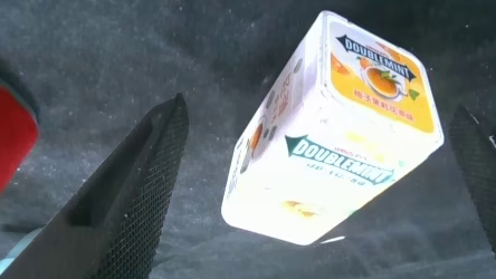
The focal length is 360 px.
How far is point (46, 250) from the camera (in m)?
0.072
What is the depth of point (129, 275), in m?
0.082
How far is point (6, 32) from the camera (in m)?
0.124
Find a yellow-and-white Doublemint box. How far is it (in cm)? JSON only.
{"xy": [343, 131], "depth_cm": 9.2}
